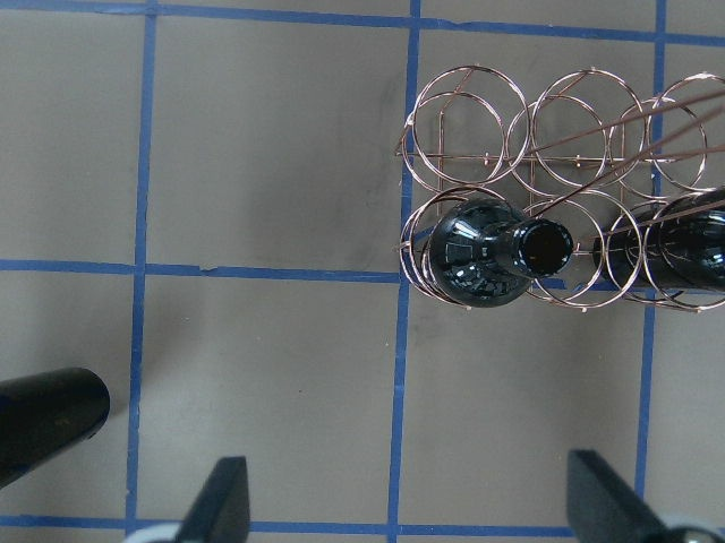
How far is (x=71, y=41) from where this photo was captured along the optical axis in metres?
0.48

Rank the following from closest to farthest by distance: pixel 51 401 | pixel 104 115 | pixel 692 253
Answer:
pixel 692 253
pixel 51 401
pixel 104 115

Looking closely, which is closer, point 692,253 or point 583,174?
point 692,253

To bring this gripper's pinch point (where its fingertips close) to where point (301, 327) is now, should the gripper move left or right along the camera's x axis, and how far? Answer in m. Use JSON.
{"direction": "left", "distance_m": 0.074}

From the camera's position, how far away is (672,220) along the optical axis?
37.0cm

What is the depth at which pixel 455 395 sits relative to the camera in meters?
0.50

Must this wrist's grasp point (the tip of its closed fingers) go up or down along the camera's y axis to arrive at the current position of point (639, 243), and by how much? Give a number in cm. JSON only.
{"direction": "up", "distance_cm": 7.8}

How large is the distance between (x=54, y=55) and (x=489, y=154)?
1.349 feet

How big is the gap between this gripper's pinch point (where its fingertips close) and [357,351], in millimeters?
334

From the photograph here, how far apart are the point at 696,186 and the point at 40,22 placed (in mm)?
635

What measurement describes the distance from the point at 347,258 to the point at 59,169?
27.6cm

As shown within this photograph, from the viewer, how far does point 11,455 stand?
1.061ft

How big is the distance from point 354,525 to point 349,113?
388 mm

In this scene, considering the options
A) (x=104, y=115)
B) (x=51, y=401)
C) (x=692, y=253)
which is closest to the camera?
(x=692, y=253)

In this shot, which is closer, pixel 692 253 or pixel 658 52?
pixel 692 253

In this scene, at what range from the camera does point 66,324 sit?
481 millimetres

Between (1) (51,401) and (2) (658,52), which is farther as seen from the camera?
(2) (658,52)

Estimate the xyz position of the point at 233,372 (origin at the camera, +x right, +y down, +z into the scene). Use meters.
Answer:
(-0.126, 0.098, 0.488)

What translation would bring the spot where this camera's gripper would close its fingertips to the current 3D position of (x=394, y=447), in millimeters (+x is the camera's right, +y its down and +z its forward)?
(13, 110, 335)

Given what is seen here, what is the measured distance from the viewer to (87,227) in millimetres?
480

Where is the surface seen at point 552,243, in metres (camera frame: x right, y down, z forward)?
(0.082, -0.011, 0.236)

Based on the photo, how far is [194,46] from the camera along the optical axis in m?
0.48

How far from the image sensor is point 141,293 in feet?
1.59

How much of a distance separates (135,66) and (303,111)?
0.16 metres

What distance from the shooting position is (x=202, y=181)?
1.587 ft

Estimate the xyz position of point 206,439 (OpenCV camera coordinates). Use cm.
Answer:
(-15.2, 16.0, 48.9)

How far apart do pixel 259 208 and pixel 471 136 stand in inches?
8.26
